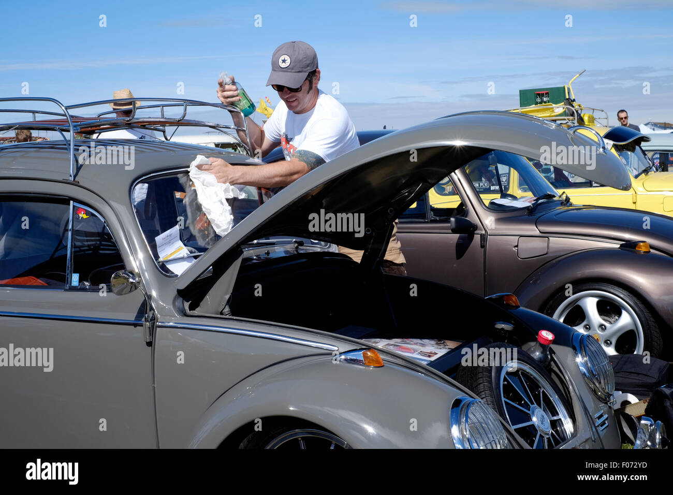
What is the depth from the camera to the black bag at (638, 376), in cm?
382.4
